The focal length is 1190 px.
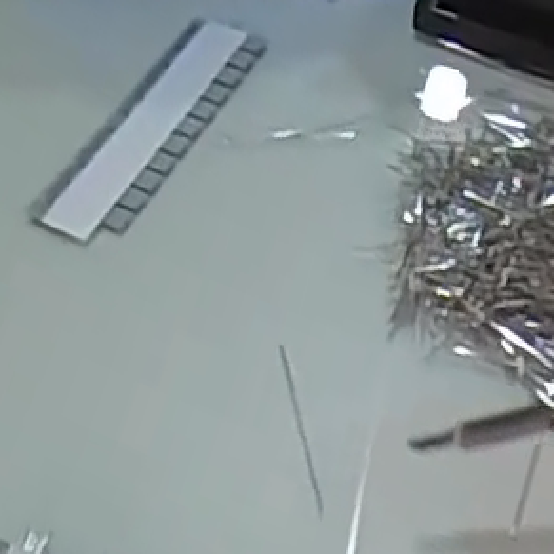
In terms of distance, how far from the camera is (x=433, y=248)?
44.4 cm

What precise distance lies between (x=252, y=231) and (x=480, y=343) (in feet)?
0.329

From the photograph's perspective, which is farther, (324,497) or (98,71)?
(98,71)

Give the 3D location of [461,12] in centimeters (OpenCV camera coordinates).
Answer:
(7.8, -11.2, 49.5)

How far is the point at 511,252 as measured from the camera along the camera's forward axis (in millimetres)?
436

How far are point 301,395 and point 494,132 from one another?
13.4cm

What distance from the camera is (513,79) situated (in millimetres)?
495

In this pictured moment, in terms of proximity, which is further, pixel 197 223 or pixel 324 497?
pixel 197 223

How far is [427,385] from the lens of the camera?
1.364ft

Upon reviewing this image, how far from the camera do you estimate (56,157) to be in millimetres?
486

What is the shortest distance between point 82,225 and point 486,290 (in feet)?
0.524

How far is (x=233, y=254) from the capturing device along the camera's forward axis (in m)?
0.454

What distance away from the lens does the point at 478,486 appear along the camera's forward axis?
39.7 cm

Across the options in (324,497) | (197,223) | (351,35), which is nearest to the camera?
(324,497)

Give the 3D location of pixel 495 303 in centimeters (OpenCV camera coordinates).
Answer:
(7.8, 0.9, 42.3)

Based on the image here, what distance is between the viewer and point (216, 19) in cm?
52.3

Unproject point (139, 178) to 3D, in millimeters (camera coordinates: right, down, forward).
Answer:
(-55, -40, 481)

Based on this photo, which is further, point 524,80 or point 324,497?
point 524,80

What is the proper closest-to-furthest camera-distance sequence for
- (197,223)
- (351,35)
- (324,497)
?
(324,497) < (197,223) < (351,35)

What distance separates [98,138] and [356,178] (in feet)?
0.358

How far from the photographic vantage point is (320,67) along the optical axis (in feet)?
1.669

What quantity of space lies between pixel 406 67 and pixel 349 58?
25 millimetres

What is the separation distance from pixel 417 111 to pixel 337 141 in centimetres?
3.5
